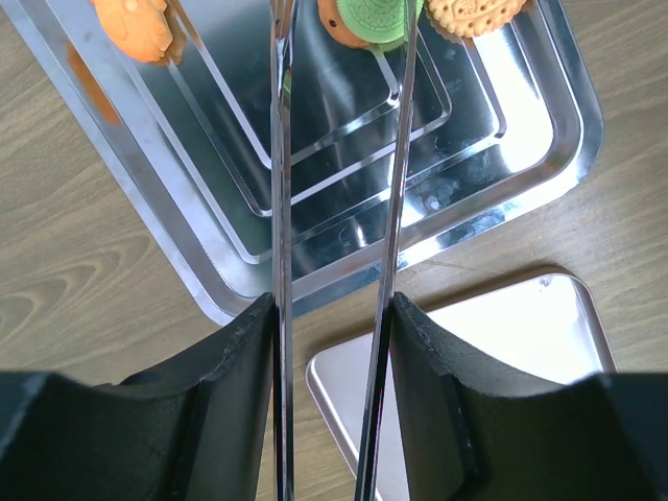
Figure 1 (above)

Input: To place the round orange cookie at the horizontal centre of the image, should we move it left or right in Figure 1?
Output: right
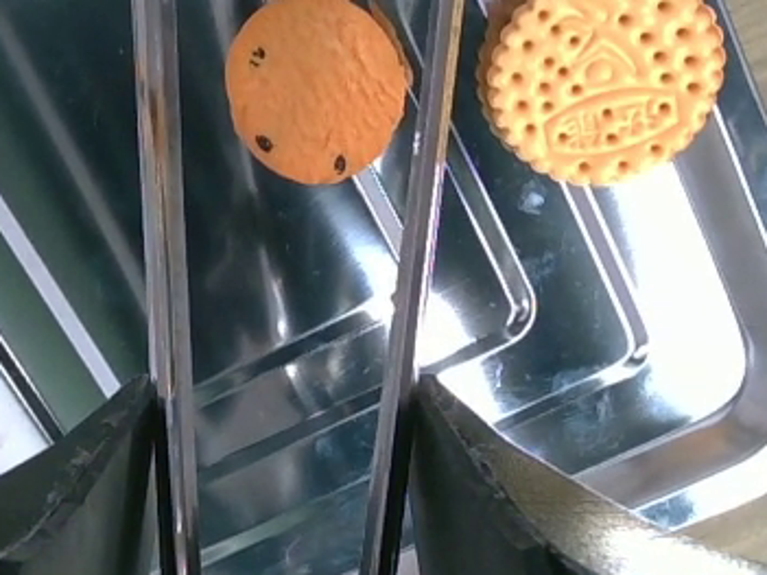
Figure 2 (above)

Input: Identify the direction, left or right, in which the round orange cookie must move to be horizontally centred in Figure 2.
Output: left
